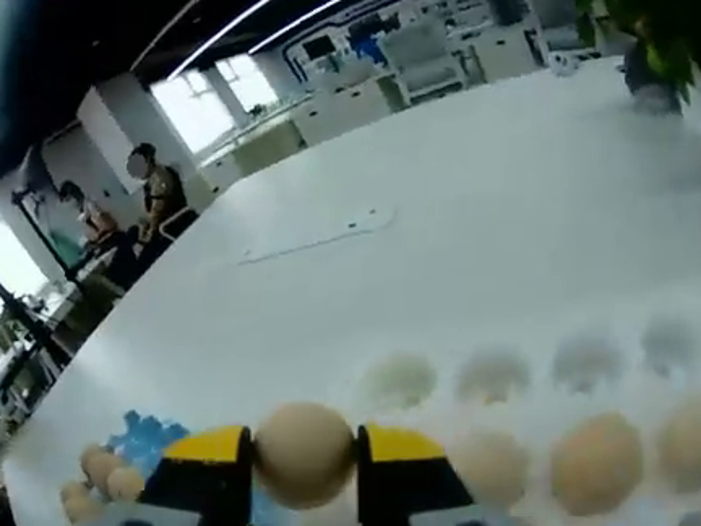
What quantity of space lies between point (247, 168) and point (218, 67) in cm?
417.9

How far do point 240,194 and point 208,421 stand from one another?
818 millimetres

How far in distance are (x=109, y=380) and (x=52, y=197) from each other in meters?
1.52

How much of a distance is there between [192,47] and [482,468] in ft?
20.28

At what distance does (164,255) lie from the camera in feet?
2.88

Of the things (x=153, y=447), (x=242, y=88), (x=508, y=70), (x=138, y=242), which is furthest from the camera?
(x=242, y=88)

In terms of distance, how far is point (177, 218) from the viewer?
2.09 metres

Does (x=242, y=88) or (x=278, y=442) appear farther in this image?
(x=242, y=88)

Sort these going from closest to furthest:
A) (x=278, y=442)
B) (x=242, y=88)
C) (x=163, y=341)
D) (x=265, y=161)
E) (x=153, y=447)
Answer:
(x=278, y=442)
(x=153, y=447)
(x=163, y=341)
(x=265, y=161)
(x=242, y=88)

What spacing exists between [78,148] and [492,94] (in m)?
5.31

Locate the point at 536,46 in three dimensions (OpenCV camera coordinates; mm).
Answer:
(1337, -1470, 1747)

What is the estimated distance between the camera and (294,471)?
0.306ft

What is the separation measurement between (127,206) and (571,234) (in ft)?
17.46

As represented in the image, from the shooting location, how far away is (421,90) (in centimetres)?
222.1

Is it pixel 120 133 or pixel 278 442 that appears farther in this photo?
pixel 120 133

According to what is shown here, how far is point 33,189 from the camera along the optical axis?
4.027 ft

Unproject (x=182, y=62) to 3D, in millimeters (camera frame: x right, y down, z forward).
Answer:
(-2760, -3508, 4615)

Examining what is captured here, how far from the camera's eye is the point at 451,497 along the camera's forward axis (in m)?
0.07

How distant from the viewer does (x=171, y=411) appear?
0.31 m

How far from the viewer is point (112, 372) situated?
0.45 meters

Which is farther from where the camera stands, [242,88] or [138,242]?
[242,88]

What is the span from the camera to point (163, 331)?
0.48m

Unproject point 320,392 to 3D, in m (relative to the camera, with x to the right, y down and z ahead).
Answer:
(-0.022, 0.101, 0.253)
